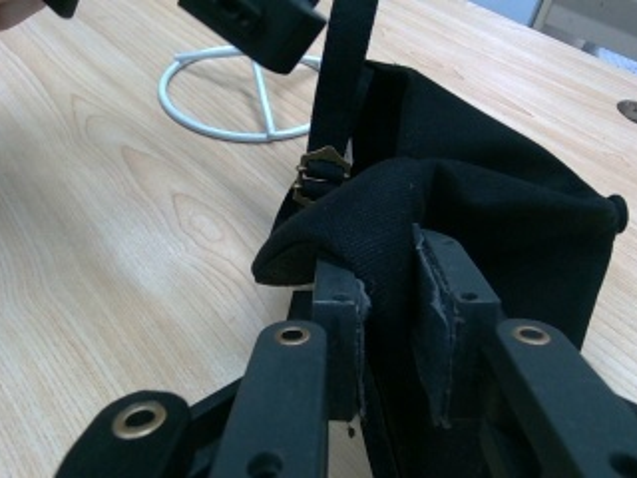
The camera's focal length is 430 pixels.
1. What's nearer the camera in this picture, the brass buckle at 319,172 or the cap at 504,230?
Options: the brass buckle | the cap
the cap
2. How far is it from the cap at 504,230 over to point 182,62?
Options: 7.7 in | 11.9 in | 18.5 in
11.9 in
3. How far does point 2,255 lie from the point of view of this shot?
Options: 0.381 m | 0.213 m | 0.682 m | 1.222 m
0.213 m
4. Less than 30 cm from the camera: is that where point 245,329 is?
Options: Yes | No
Yes
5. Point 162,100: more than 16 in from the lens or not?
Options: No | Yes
No
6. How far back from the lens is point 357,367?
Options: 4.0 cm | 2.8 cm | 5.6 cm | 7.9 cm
7.9 cm
